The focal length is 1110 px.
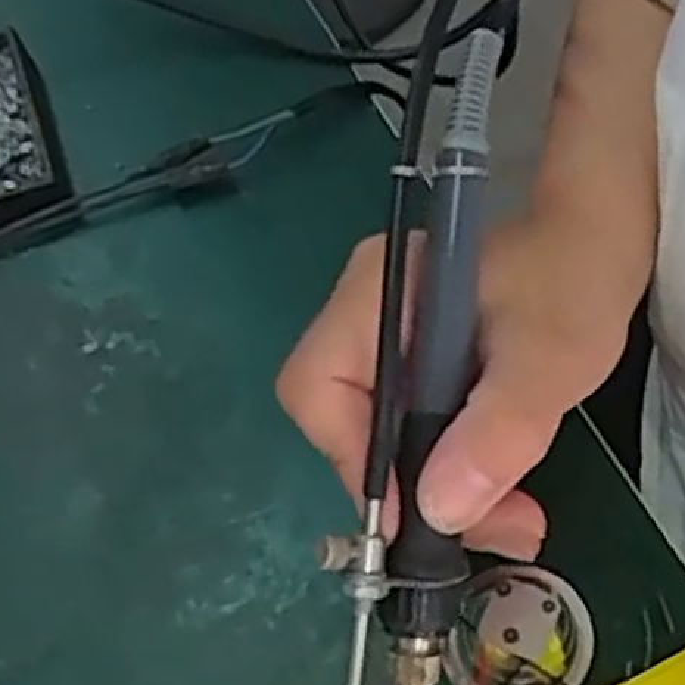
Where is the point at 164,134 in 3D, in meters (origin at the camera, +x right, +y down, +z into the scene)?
(-0.061, -0.073, 0.402)

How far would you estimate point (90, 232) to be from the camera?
15.63 inches

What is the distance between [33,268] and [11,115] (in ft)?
0.188

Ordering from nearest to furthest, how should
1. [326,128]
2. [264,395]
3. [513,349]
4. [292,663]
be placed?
[513,349] → [292,663] → [264,395] → [326,128]

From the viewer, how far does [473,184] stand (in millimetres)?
270

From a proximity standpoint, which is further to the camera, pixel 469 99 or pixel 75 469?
pixel 75 469

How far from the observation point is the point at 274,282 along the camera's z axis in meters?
0.390

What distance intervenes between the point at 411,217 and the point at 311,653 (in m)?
0.139

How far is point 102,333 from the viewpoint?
1.252 feet

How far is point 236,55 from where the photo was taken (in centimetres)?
42.2

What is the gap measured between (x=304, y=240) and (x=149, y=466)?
0.316ft

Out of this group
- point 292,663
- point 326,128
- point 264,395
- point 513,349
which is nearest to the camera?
point 513,349

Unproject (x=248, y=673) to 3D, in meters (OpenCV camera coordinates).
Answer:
(-0.026, 0.096, 0.331)

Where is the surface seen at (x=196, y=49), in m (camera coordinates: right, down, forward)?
(-0.053, -0.109, 0.426)

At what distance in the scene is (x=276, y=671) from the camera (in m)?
0.331

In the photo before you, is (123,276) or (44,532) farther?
(123,276)

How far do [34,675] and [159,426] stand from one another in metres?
0.081

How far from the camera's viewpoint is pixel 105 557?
351 mm

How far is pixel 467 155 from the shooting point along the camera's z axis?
0.268m

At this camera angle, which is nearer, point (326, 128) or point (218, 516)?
point (218, 516)

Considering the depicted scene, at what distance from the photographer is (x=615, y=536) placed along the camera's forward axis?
325mm

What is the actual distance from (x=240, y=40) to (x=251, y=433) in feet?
0.514

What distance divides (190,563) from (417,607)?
0.355 feet
